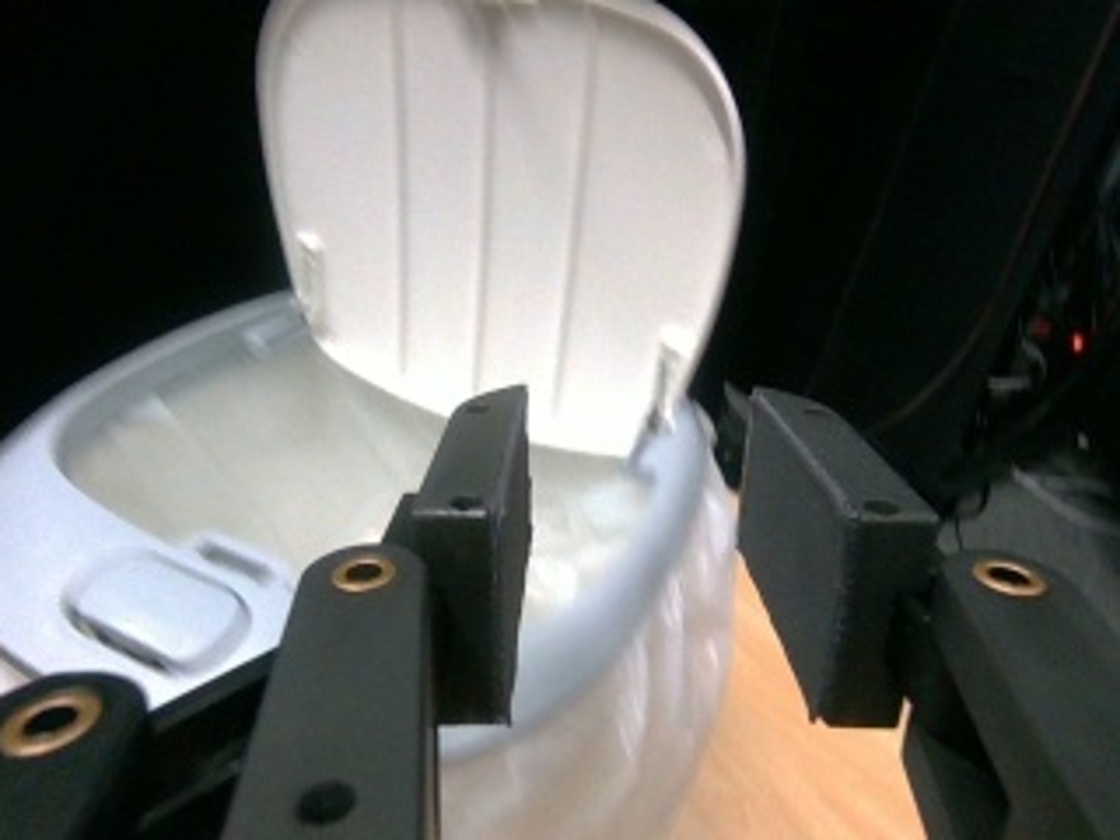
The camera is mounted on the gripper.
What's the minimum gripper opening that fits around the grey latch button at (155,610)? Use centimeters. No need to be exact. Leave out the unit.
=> 2
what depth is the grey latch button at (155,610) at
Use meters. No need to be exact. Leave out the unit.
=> 0.17
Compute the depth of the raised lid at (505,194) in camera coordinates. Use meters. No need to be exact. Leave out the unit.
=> 0.25
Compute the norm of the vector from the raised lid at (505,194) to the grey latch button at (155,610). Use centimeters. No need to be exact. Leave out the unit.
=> 16
